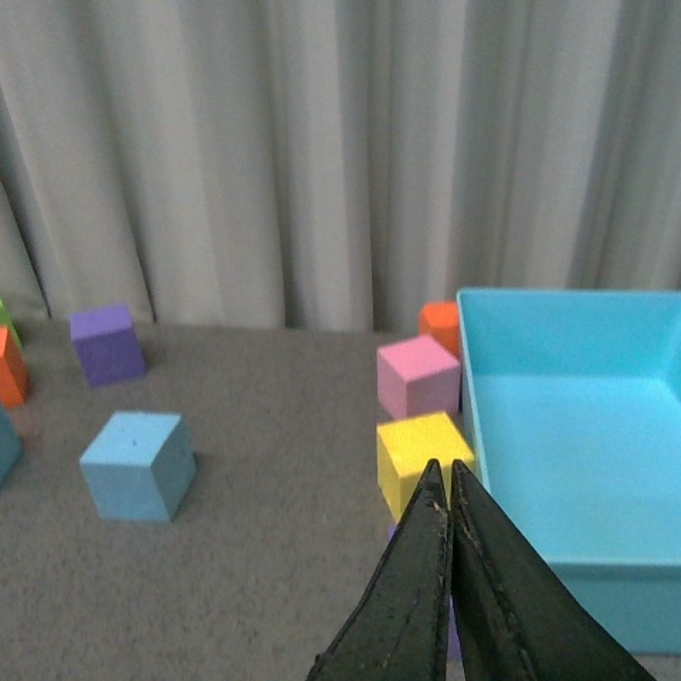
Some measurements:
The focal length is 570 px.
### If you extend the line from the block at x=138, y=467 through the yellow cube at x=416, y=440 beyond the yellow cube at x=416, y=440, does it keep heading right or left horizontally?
Right.

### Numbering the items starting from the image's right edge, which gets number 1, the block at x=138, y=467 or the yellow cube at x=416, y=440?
The yellow cube.

